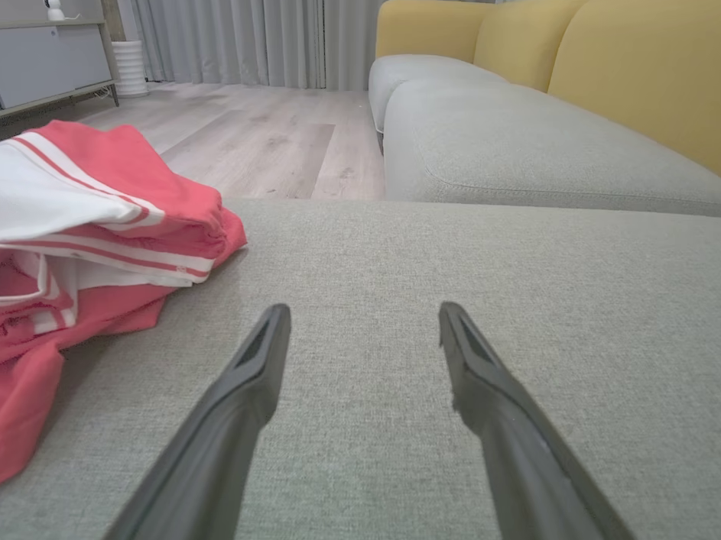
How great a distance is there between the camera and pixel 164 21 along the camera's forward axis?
10.218 ft

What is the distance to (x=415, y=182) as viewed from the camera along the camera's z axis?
2.115 feet

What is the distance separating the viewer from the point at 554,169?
58.0 cm

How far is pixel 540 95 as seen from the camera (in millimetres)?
1123

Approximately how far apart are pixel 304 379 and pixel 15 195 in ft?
0.524

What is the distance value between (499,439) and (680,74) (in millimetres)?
1111

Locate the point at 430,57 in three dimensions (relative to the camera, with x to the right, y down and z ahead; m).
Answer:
(0.395, -1.204, 2.149)

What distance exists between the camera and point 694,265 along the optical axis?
281 millimetres

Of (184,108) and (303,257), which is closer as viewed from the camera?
(303,257)

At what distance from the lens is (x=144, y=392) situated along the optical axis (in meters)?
0.176

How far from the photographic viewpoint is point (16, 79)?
5.498 ft

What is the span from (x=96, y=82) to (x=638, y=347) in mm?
2928

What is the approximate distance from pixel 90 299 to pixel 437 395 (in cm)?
18.5

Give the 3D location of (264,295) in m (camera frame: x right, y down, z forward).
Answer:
(-0.061, 0.017, 0.237)

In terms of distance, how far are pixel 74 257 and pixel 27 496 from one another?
105 millimetres

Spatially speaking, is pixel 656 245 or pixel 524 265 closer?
pixel 524 265

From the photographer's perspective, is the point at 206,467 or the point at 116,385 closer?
the point at 206,467

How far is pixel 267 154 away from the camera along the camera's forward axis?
1701mm

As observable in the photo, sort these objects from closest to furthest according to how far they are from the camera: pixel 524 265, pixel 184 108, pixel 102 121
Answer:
pixel 524 265
pixel 102 121
pixel 184 108

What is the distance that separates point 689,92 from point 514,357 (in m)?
0.955

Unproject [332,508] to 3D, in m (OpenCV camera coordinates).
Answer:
(-0.010, 0.090, 0.137)

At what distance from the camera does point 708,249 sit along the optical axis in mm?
307

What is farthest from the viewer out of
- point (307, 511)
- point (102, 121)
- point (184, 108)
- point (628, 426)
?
point (184, 108)
